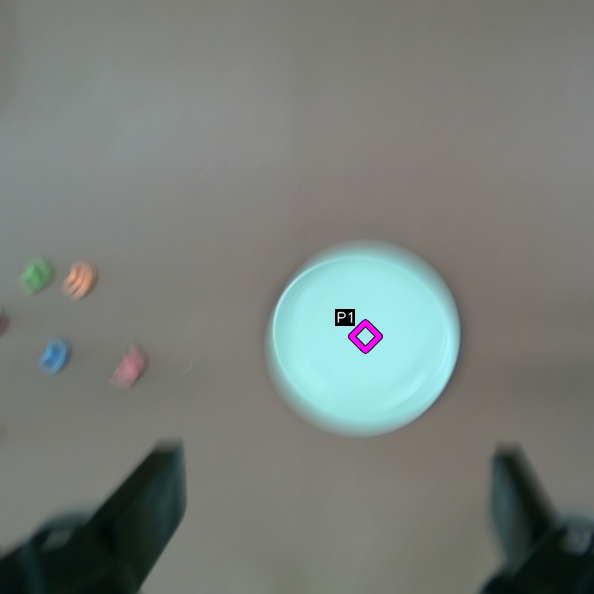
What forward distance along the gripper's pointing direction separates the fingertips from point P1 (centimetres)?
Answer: 40.6 centimetres
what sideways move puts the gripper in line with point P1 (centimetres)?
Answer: right 0.3 centimetres
